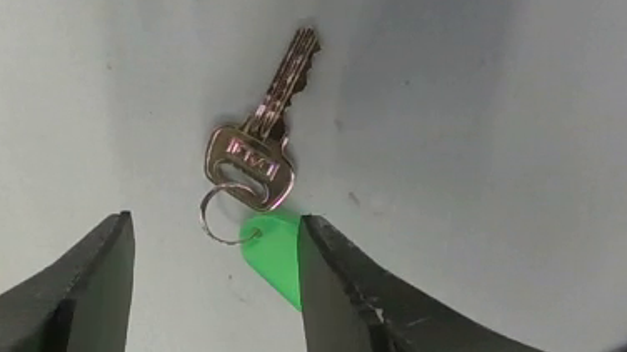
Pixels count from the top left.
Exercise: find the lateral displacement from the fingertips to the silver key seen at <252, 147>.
It's 0.010 m right.

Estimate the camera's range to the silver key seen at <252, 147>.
It's 0.172 m away.

